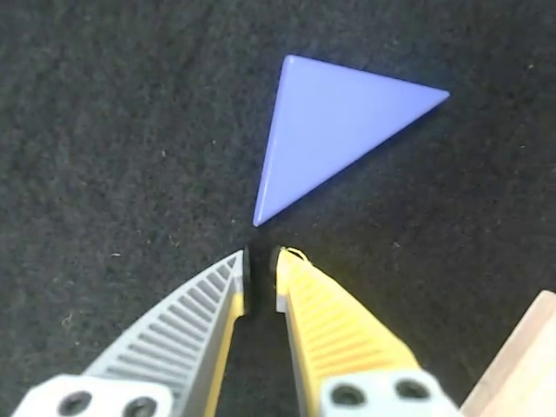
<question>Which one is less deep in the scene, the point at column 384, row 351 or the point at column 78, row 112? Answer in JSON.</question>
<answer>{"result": "point at column 384, row 351"}</answer>
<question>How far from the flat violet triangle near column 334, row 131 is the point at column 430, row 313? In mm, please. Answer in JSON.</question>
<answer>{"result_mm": 69}</answer>
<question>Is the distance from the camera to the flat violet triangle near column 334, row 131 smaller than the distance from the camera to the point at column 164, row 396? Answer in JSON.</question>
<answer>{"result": false}</answer>
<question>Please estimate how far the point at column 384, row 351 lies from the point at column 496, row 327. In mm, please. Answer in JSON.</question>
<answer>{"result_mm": 73}</answer>
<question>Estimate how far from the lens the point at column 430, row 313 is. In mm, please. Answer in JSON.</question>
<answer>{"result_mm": 132}</answer>
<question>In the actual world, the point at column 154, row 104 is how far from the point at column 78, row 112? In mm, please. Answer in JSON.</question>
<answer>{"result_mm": 21}</answer>
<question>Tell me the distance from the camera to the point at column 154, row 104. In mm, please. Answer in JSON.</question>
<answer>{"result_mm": 114}</answer>
